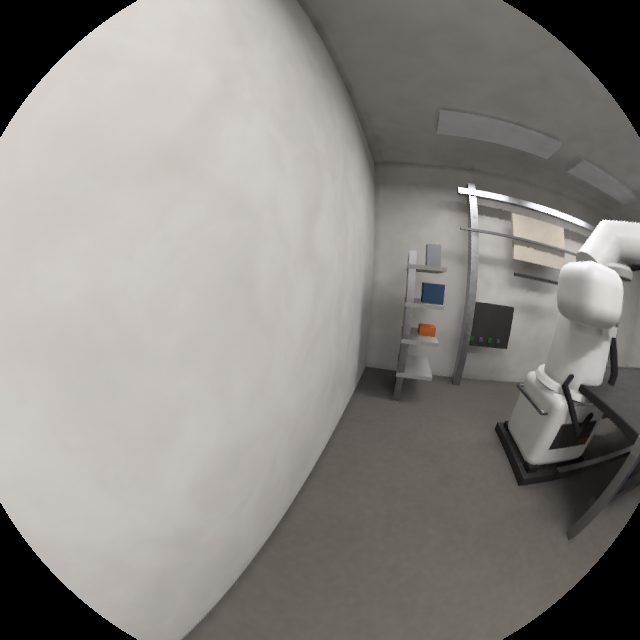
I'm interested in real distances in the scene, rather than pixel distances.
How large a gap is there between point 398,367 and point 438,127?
252.5 cm

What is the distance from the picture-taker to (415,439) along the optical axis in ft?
5.097

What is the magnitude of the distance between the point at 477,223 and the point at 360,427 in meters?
2.615

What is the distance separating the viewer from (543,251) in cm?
171.0

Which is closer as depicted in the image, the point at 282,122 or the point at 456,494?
the point at 282,122

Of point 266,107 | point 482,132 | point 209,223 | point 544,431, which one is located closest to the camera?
point 209,223

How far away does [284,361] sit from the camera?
80.7 centimetres

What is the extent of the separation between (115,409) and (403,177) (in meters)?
3.396

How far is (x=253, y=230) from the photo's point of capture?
0.552 metres

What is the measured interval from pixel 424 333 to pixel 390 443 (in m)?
1.189

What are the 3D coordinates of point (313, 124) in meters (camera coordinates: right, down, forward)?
(-0.031, -0.919, 0.758)

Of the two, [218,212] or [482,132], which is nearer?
[218,212]

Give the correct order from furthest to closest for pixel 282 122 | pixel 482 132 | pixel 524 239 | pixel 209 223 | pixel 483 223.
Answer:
1. pixel 483 223
2. pixel 524 239
3. pixel 482 132
4. pixel 282 122
5. pixel 209 223

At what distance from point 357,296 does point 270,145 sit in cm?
157.0

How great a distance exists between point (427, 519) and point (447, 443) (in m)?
0.793

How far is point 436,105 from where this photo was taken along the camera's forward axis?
1.108 metres

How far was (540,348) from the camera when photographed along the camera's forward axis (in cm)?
209.0

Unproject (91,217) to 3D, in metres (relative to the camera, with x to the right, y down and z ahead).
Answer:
(-0.331, -0.148, 0.172)

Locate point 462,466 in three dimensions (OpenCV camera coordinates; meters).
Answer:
(1.061, 1.090, 1.156)

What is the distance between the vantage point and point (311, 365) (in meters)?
1.074

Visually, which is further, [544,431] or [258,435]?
[544,431]

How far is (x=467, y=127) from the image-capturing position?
3.981ft

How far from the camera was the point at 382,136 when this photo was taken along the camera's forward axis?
183.4 cm
